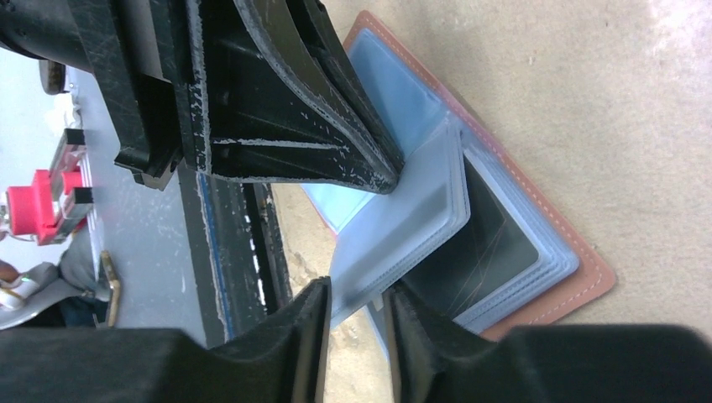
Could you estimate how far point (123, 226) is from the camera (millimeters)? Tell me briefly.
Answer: Along the camera's viewing axis, point (123, 226) is 511 millimeters out.
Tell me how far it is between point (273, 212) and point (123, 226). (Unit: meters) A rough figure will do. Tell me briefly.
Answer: The actual distance between point (273, 212) and point (123, 226) is close to 0.37 meters.
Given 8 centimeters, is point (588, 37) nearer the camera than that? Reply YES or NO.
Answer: NO
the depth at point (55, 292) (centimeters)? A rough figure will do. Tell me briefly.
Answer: The depth of point (55, 292) is 79 centimeters.
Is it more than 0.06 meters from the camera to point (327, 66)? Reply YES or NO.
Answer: YES
